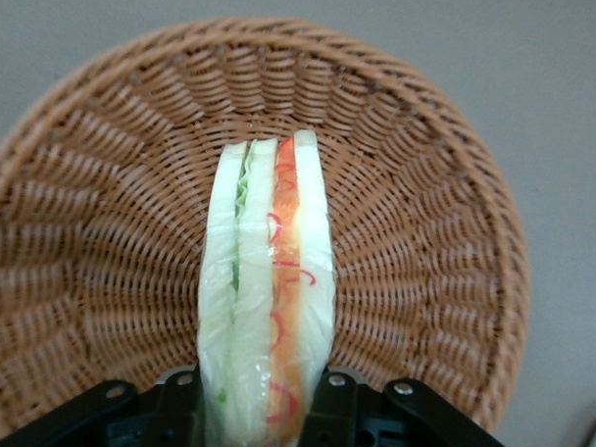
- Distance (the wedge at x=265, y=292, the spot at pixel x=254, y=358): 0.022 m
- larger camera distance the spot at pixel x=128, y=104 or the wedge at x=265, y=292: the spot at pixel x=128, y=104
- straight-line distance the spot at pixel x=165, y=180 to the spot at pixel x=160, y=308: 0.078 m
